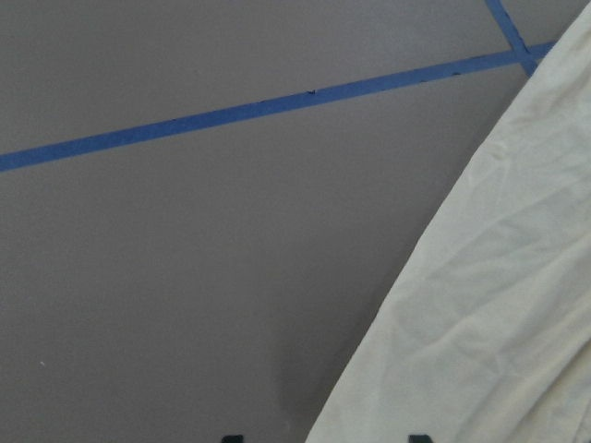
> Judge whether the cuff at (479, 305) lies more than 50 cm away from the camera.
No
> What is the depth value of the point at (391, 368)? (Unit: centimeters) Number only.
19.1
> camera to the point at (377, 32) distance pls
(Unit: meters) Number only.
0.263
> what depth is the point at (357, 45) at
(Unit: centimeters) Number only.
25.9
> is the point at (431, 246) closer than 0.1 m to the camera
No
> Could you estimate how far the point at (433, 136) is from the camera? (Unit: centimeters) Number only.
23.9
